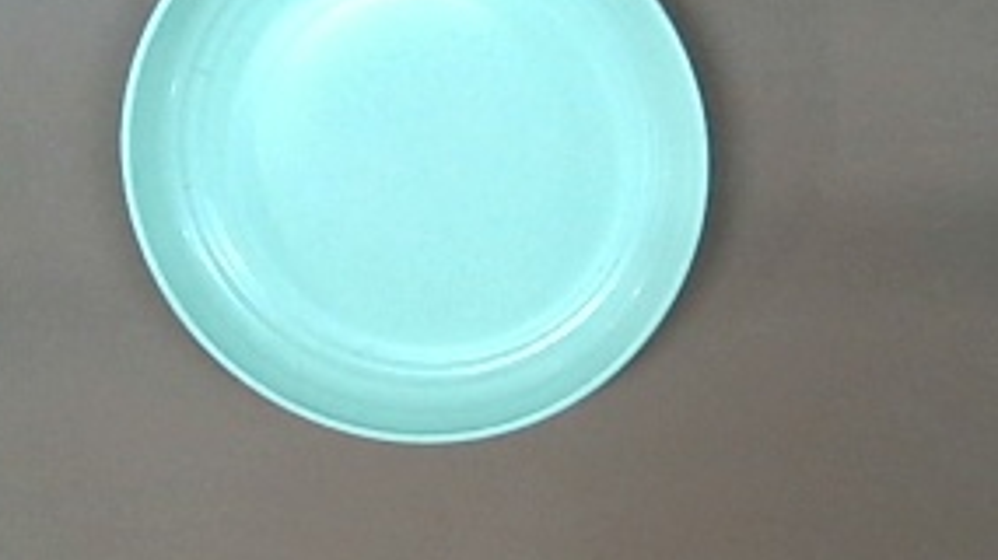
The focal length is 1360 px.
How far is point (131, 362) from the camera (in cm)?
51.0
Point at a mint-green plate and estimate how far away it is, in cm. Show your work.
Location: (418, 162)
Endpoints: (124, 154), (705, 154)
Size in the image = 705 - 124 = 581 px
True size ≈ 19.8 cm
Depth = focal length × true size / size in the image = 1360 × 19.8 / 581 = 46.3 cm
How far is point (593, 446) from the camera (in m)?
0.518
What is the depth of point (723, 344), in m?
0.503
